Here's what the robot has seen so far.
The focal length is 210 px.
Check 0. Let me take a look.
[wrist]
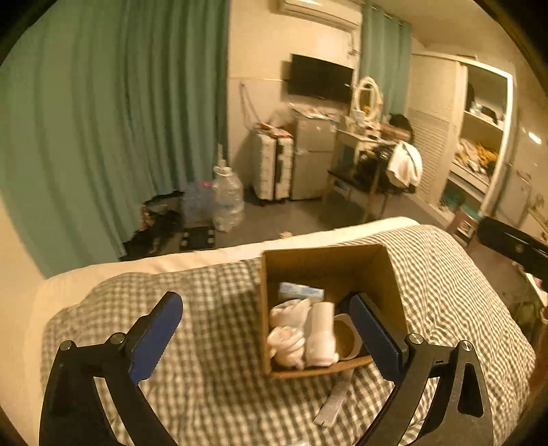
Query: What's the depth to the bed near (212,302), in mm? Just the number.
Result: 395
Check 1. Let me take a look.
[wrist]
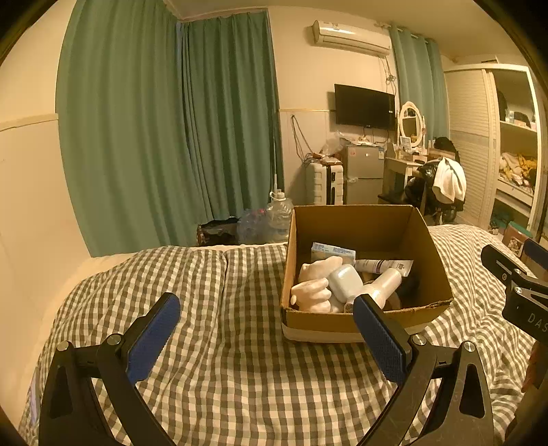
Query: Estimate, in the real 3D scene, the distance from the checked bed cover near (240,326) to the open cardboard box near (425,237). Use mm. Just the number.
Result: 322
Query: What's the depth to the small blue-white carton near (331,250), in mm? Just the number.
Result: 327
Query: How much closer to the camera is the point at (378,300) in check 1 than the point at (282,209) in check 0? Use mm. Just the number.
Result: 1704
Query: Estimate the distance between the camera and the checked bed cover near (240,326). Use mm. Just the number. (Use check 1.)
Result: 304
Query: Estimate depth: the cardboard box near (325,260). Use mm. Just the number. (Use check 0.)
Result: 359
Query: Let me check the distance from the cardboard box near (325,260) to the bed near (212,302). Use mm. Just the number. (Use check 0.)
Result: 231
